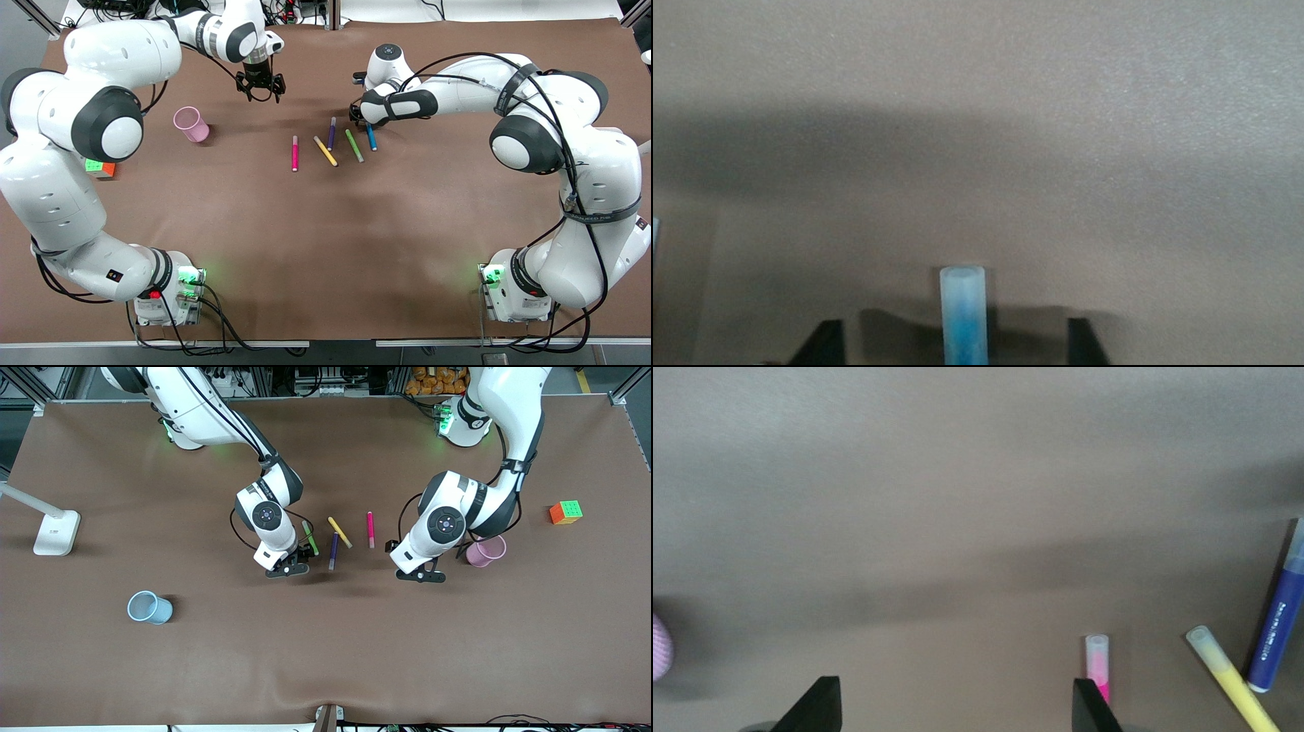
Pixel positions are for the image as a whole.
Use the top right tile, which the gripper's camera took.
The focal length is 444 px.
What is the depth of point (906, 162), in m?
0.149
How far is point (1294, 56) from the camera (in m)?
0.138
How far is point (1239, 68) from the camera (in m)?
0.140
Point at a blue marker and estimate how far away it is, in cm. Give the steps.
Pixel: (965, 354)
Edge pixels: (943, 357), (987, 354)
Size in pixels = √((987 − 943)² + (357 − 354)²) = 44 px
Physical size ≈ 1.4 cm
Distance = focal length × physical size ÷ size in pixels = 444 × 1.4 ÷ 44 = 14.1 cm
